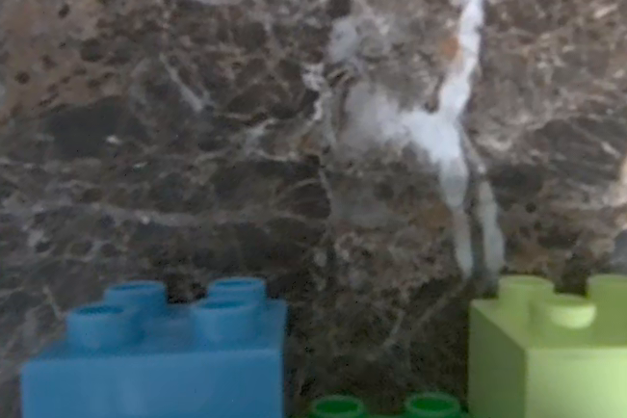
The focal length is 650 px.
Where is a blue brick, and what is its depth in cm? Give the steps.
Location: (153, 399)
Edge pixels: (21, 405), (283, 394)
Apparent size = sqrt((283 - 21)^2 + (405 - 394)^2) = 262 px
Real size ≈ 3.2 cm
Depth = focal length * real size / apparent size = 650 * 3.2 / 262 = 7.9 cm
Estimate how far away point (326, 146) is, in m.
0.115
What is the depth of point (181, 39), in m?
0.112
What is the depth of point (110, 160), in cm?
11.1
